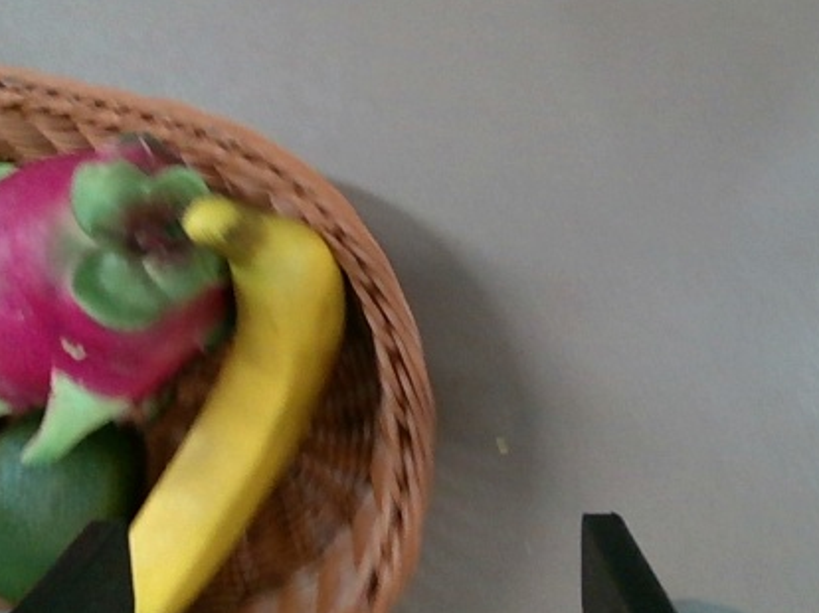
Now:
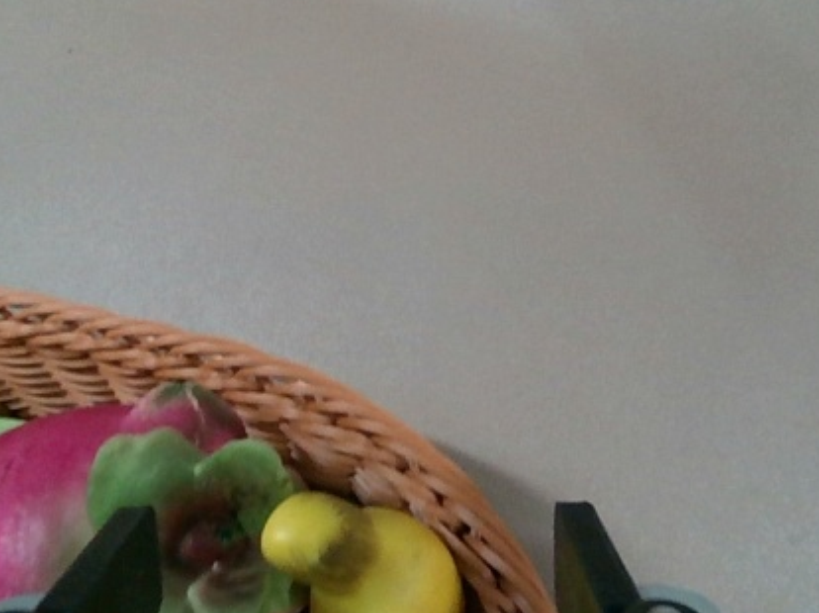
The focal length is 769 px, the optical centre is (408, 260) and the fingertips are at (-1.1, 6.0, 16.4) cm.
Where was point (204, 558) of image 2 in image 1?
[155, 245]
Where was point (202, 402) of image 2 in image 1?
[152, 146]
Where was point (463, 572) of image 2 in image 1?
[338, 260]
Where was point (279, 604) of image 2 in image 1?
[209, 275]
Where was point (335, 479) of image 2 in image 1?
[257, 205]
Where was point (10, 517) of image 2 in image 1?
[23, 220]
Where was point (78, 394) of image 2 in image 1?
[63, 147]
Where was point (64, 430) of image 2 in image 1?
[52, 168]
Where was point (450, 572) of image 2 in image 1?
[326, 258]
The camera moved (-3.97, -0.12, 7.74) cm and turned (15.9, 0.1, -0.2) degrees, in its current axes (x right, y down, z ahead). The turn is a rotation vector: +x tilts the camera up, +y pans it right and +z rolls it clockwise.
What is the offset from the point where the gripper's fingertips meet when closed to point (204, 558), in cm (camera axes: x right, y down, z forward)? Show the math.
Same point in image 1: (155, 245)
Lens distortion: small
Without the rotation = (155, 245) rotated by (-15.9, -0.1, 0.2) degrees = (145, 462)
Shift in y = 462 - 558 = -96 px
Pixels from centre = 462 - 260 = 202 px
Depth = (focal length * move down - pixels from centre * move ahead) / shift = (769 * (-0.12) - 202 * 7.74) / (-96) = (-92.28 - 1563.48) / (-96) = -1655.76 / (-96) = 17.2 cm
Right of the camera = (x - centre x) * depth / focal length = (204 - 408) * 17.2 / 769 = -4.6 cm
Down from the camera = (y - centre y) * depth / focal length = (558 - 260) * 17.2 / 769 = 6.7 cm
Offset = (right, down, depth) - fingertips = (-4.6, 6.7, 17.2) - (-1.1, 6.0, 16.4) = (-3.5, 0.7, 0.8) cm
If I closed now, would that point be between the fingertips? maybe
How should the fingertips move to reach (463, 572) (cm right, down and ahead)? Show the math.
Same point in image 1: (338, 260)
Lens distortion: small
Without the rotation = (338, 260) rotated by (-15.9, -0.1, 0.2) degrees = (333, 479)
Shift in x = 333 - 463 = -130 px
Pixels from centre = 333 - 408 = -75 px
Depth = (focal length * move right - pixels from centre * move ahead) / shift = (769 * (-3.97) - (-75) * 7.74) / (-130) = (-3052.93 - (-580.5)) / (-130) = -2472.43 / (-130) = 19.0 cm
Right of the camera = (x - centre x) * depth / focal length = (463 - 408) * 19.0 / 769 = 1.4 cm
Down from the camera = (y - centre y) * depth / focal length = (572 - 260) * 19.0 / 769 = 7.7 cm
Offset = (right, down, depth) - fingertips = (1.4, 7.7, 19.0) - (-1.1, 6.0, 16.4) = (2.5, 1.7, 2.6) cm
If I closed now, would that point be between the fingertips? no
